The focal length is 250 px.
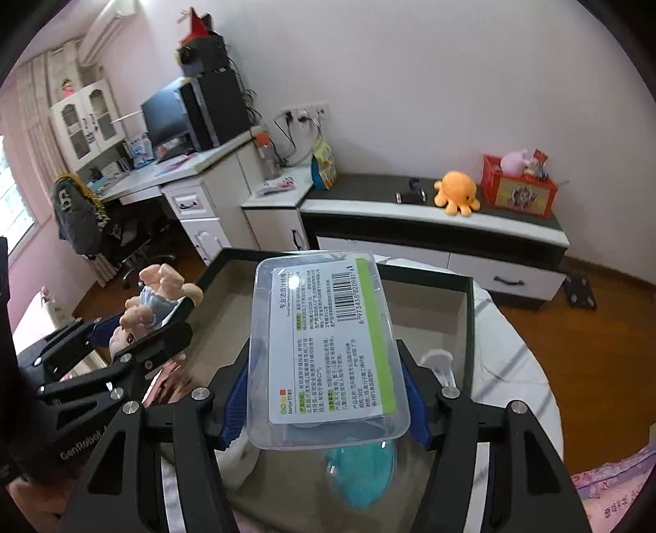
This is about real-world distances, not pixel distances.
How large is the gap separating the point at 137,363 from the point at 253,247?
1.235 meters

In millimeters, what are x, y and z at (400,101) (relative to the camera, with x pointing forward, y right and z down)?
(867, 337, -787)

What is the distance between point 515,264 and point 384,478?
1020mm

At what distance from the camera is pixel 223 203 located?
3.368 ft

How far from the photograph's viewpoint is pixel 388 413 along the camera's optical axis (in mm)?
77

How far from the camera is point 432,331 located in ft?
0.755

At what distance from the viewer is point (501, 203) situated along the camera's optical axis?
832 millimetres

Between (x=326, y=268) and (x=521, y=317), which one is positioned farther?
(x=521, y=317)

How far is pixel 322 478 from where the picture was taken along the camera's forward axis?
0.156 m

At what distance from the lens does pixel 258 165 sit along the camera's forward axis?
3.880 feet

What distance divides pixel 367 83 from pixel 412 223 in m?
0.668

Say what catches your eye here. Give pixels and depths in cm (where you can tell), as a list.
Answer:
- clear plastic box (328, 349)
- dark-rimmed tray (470, 320): 17.8 cm

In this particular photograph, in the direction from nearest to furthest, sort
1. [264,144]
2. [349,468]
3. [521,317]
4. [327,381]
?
[327,381]
[349,468]
[521,317]
[264,144]

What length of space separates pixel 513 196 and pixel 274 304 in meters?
1.109

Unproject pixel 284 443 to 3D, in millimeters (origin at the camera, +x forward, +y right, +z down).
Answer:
(74, -14, 57)

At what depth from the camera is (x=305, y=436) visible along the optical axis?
0.075m

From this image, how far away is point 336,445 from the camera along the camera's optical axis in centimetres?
7.4

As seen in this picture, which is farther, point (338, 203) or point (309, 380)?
point (338, 203)
